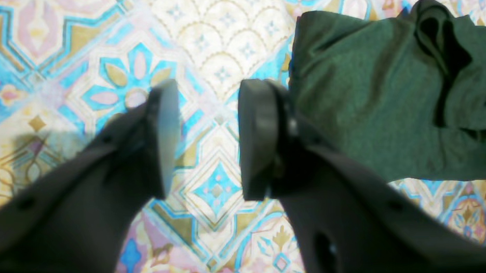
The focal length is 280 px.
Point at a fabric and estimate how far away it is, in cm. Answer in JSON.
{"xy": [417, 83], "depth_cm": 26.7}
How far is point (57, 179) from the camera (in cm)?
6.9
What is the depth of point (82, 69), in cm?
18.1
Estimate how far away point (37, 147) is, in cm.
17.4
